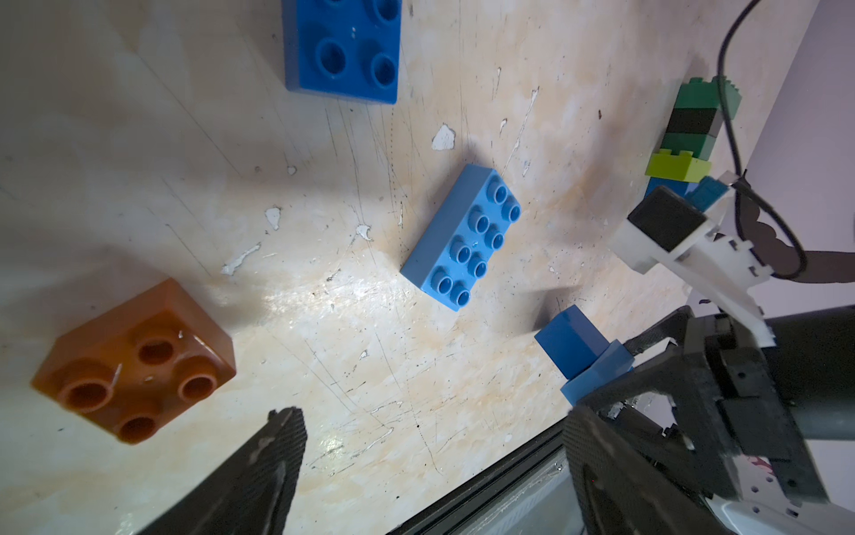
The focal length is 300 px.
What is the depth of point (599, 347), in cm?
22.8
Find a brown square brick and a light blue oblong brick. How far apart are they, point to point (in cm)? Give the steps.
Brown square brick: at (134, 366), depth: about 8.3 cm
Light blue oblong brick: at (463, 236), depth: about 14.1 cm
Gap in the image plane: about 10.5 cm
Depth gap = 14.1 - 8.3 = 5.8 cm
Total distance = sqrt(gap in the image plane^2 + depth gap^2) = sqrt(10.5^2 + 5.8^2) = 12.0 cm
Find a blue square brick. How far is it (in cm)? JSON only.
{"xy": [344, 46], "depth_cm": 8.3}
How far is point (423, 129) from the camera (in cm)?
13.3
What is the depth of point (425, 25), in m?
0.118
